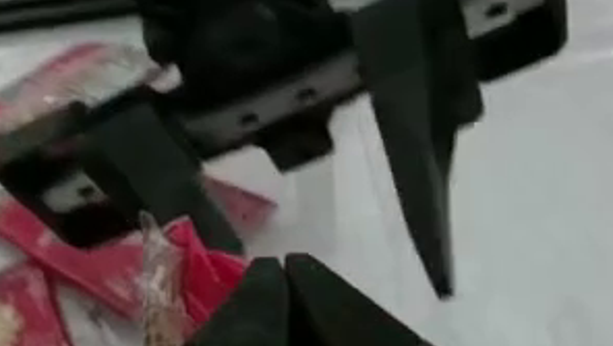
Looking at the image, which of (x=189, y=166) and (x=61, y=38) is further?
(x=61, y=38)

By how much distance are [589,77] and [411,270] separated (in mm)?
212

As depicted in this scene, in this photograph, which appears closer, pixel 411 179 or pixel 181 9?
pixel 411 179

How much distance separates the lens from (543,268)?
1.039ft

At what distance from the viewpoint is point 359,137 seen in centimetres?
41.6

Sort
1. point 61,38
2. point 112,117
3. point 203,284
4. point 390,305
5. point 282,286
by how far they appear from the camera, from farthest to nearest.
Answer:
1. point 61,38
2. point 390,305
3. point 112,117
4. point 203,284
5. point 282,286

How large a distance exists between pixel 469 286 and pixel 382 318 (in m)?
0.238

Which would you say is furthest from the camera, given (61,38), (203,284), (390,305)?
(61,38)

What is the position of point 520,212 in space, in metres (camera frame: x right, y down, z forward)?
(0.104, 0.019, 0.350)

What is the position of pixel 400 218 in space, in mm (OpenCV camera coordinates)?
(46, 23, 352)

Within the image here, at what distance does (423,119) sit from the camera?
6.86 inches

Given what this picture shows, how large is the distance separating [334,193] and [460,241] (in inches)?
2.84

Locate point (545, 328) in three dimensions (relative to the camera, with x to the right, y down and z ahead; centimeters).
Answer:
(9.6, 6.3, 28.9)

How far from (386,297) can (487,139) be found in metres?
0.139

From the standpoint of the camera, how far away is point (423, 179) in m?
0.171

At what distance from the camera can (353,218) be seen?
354 millimetres

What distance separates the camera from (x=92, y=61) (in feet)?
1.685

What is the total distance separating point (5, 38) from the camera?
0.611 meters

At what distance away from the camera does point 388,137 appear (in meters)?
0.176

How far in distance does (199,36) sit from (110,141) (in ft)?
0.140

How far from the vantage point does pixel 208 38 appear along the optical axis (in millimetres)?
203

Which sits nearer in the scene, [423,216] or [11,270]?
[423,216]

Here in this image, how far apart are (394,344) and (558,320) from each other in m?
0.239
